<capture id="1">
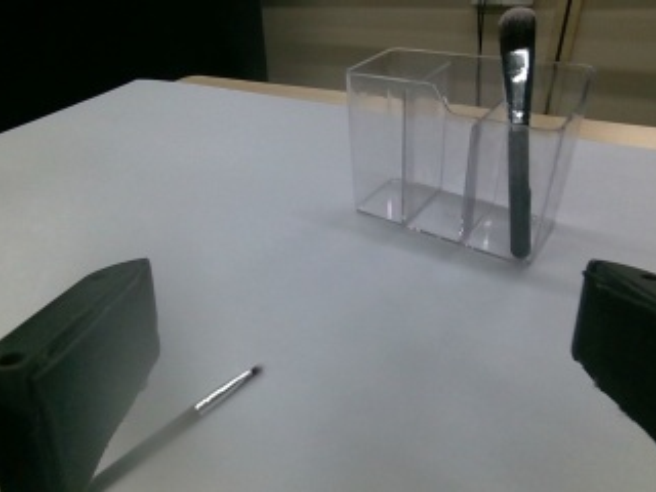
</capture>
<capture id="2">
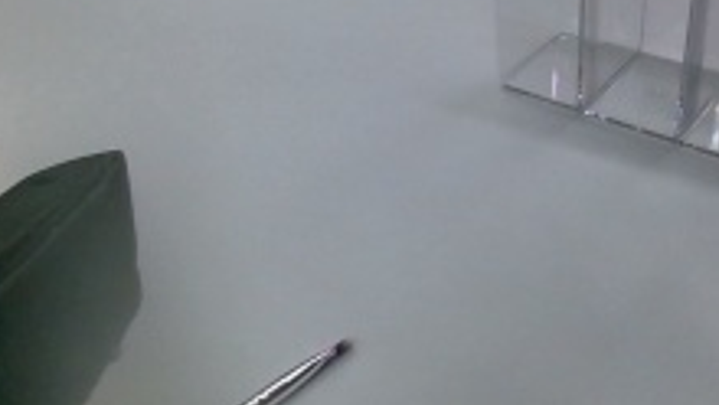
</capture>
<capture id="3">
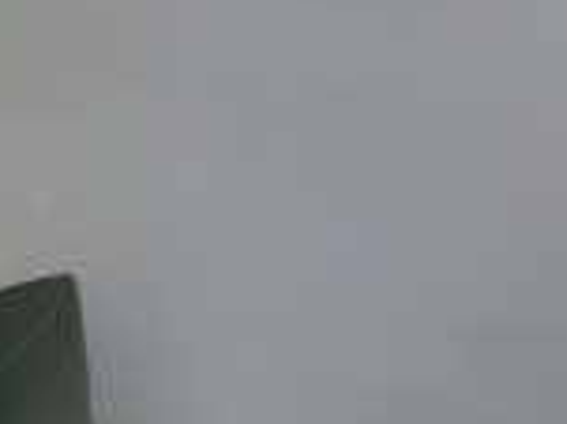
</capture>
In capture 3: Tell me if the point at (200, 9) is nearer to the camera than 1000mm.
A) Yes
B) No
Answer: A
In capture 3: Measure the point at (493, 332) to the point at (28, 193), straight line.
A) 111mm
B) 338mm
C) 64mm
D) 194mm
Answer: D
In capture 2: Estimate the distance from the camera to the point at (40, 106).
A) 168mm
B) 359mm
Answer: B
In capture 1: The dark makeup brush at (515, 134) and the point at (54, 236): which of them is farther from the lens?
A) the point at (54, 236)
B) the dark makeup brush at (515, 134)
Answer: A
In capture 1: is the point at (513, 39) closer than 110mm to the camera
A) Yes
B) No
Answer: B
